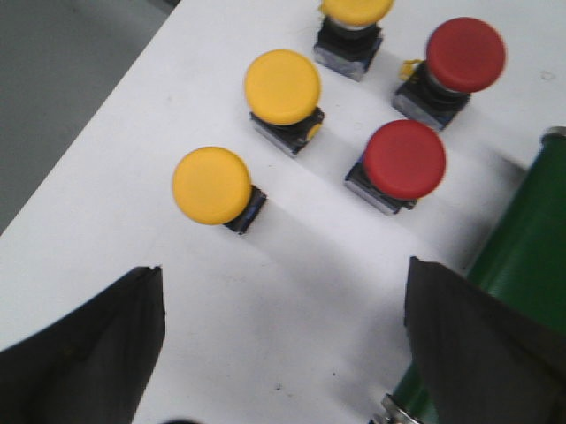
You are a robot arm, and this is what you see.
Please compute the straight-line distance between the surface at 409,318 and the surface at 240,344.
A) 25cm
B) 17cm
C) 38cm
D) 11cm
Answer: B)
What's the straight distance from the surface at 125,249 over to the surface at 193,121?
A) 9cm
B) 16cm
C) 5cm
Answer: A)
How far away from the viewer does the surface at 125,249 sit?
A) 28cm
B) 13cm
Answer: A)
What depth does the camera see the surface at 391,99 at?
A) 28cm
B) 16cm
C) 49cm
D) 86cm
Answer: A)
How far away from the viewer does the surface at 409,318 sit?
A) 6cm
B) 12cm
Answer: B)
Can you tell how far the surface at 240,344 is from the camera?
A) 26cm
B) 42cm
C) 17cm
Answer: A)
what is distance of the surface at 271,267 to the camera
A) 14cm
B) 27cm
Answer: B)
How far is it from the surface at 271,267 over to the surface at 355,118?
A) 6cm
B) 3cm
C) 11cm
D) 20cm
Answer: C)
